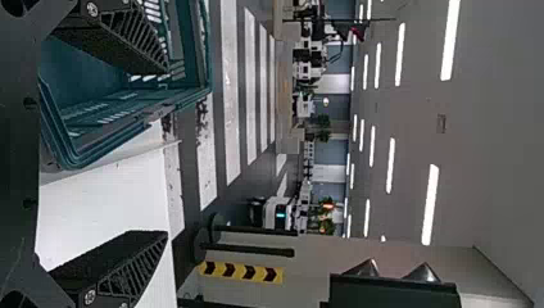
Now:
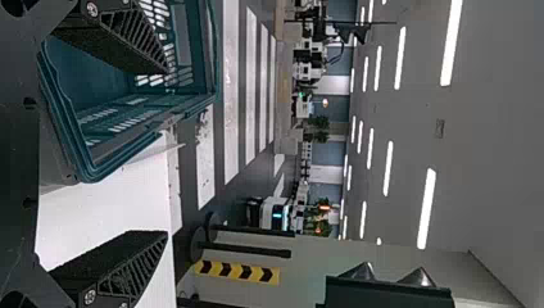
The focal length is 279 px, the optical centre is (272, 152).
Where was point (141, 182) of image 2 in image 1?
[137, 179]
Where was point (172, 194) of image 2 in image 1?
[174, 195]
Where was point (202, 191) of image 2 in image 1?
[204, 192]
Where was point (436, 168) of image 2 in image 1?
[439, 164]
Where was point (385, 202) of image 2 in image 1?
[388, 199]
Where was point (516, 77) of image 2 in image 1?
[517, 69]
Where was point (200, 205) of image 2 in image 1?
[203, 206]
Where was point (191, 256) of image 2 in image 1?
[195, 256]
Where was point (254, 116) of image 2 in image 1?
[255, 116]
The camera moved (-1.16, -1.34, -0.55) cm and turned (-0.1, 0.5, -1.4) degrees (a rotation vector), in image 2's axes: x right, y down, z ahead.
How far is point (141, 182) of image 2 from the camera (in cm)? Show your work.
Match in image 1: (137, 179)
Lens distortion: small
With the camera's turn undone = (137, 179) rotated by (0.1, -0.5, 1.4) degrees = (133, 175)
Shift in x = 133 - 141 = -8 px, too small to triangulate
Depth by eye ≈ 53.0 cm
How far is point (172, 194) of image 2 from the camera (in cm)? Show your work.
Match in image 1: (174, 195)
Lens distortion: small
With the camera's turn undone = (174, 195) rotated by (0.1, -0.5, 1.4) degrees = (170, 192)
Shift in x = 170 - 172 = -2 px, too small to triangulate
Depth by eye ≈ 209.9 cm
